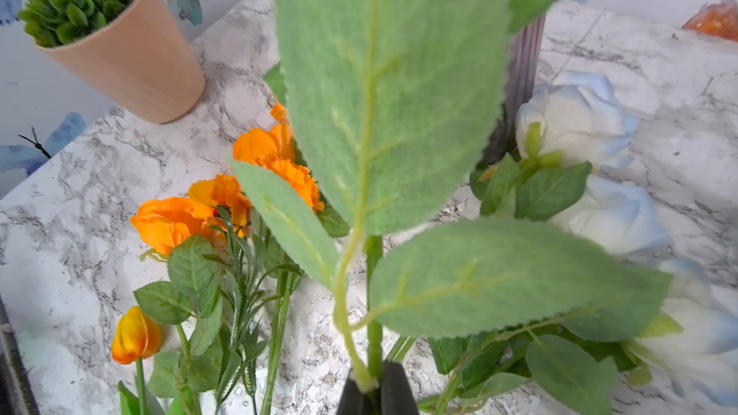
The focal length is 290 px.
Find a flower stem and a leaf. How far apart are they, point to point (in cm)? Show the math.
Flower stem: at (139, 363), depth ~ 25.6 cm
Leaf: at (578, 379), depth ~ 16.3 cm
Offset in the image plane ~ 32.6 cm
Depth offset = 25.6 - 16.3 = 9.3 cm
Total distance = sqrt(offset in the image plane**2 + depth offset**2) = sqrt(32.6**2 + 9.3**2) = 33.9 cm
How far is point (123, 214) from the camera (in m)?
0.353
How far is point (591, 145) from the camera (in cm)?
18.1
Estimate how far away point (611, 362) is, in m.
0.166
